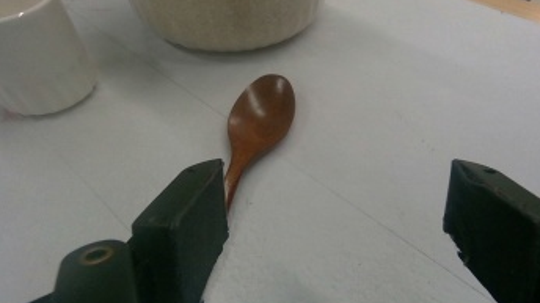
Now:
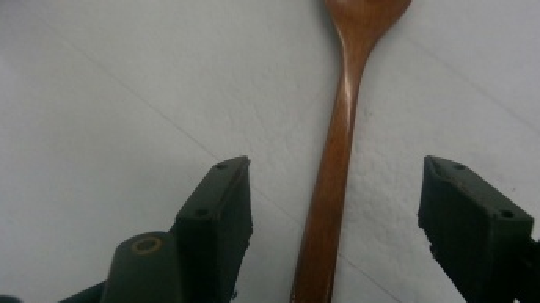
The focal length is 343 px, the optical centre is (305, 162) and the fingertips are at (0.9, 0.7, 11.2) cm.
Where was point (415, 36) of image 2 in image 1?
[290, 158]
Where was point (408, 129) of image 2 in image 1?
[278, 215]
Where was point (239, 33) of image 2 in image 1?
[170, 149]
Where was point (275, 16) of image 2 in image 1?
[197, 142]
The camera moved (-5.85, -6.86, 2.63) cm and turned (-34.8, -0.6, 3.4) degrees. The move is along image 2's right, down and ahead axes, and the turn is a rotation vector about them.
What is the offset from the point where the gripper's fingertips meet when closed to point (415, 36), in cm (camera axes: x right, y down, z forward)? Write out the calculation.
Match in image 1: (290, 158)
Lens distortion: small
With the camera's turn undone = (290, 158) rotated by (34.8, 0.6, -3.4) degrees = (283, -81)
Parallax in x = 283 - 415 = -132 px
Pixels from centre = 283 - 305 = -22 px
Depth = (focal length * move right - pixels from centre * move ahead) / parallax = (343 * (-5.85) - (-22) * 2.63) / (-132) = (-2006.55 - (-57.86)) / (-132) = -1948.69 / (-132) = 14.8 cm
Right of the camera = (x - centre x) * depth / focal length = (415 - 305) * 14.8 / 343 = 4.7 cm
Down from the camera = (y - centre y) * depth / focal length = (36 - 162) * 14.8 / 343 = -5.4 cm
From the fingertips = (right, down, depth) - fingertips = (4.7, -5.4, 14.8) - (0.9, 0.7, 11.2) = (3.8, -6.1, 3.6) cm
Would the fingertips close on that exact spot? no
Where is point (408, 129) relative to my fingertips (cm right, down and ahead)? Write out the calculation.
Match in image 1: (278, 215)
Lens distortion: small
With the camera's turn undone = (278, 215) rotated by (34.8, 0.6, -3.4) degrees = (276, -4)
Parallax in y = -4 - 129 = -133 px
Pixels from centre = -4 - 162 = -166 px
Depth = (focal length * move down - pixels from centre * move ahead) / parallax = (343 * (-6.86) - (-166) * 2.63) / (-133) = (-2352.98 - (-436.58)) / (-133) = -1916.4 / (-133) = 14.4 cm
Right of the camera = (x - centre x) * depth / focal length = (408 - 305) * 14.4 / 343 = 4.3 cm
Down from the camera = (y - centre y) * depth / focal length = (129 - 162) * 14.4 / 343 = -1.4 cm
From the fingertips = (right, down, depth) - fingertips = (4.3, -1.4, 14.4) - (0.9, 0.7, 11.2) = (3.4, -2.1, 3.2) cm
Would the fingertips close on that exact spot? no
